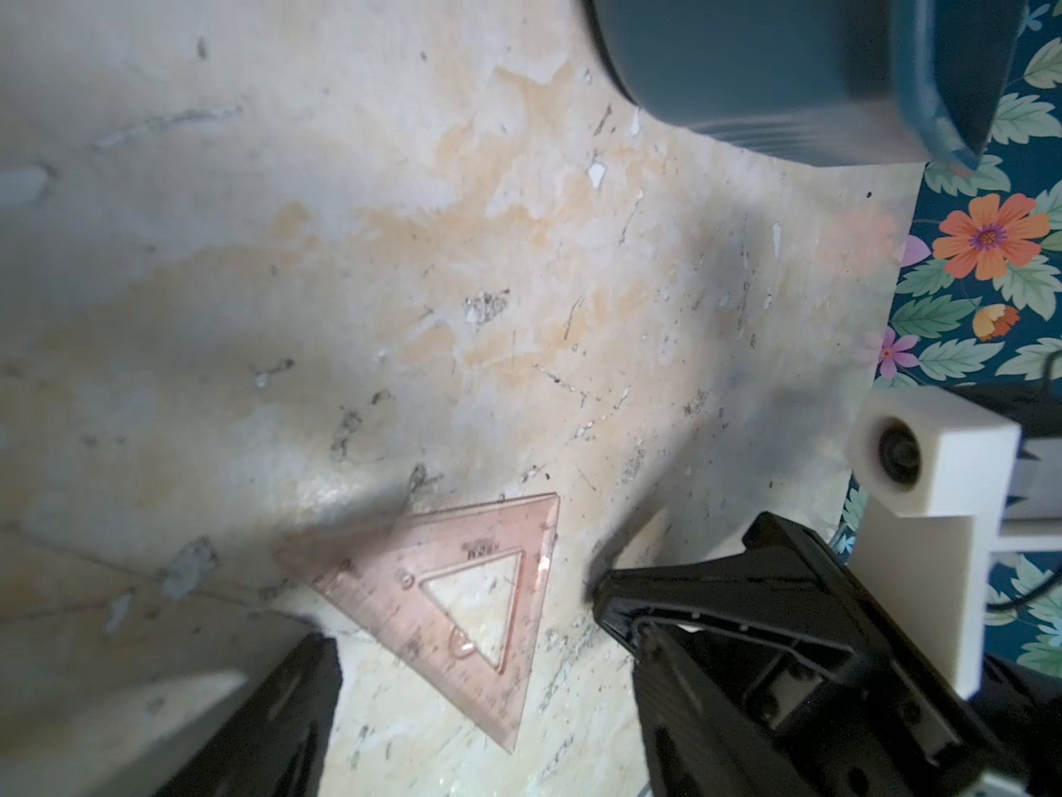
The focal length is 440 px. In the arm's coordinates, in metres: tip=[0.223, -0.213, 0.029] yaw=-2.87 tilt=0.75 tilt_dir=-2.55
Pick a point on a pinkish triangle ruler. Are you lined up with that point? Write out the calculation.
Pinkish triangle ruler: pixel (359, 586)
Spot straight below the gripper: (434, 596)
Offset right in the image ~ -0.019 m
Offset up in the image ~ 0.011 m
Image right, in the arm's axes = (cos(yaw), sin(yaw)) = (cos(-2.87), sin(-2.87)) = (-0.963, -0.268)
Image up, in the arm's axes = (-sin(yaw), cos(yaw)) = (0.268, -0.963)
Move = offset right * image right + offset up * image up = -0.019 * (-0.963, -0.268) + 0.011 * (0.268, -0.963) = (0.021, -0.006) m
Goal = tip + move = (0.223, -0.213) + (0.021, -0.006) = (0.244, -0.219) m
Length of the move = sqrt(0.021**2 + (-0.006)**2) = 0.022 m
Lined up (within 0.02 m)? 0.022 >= 0.02, so no
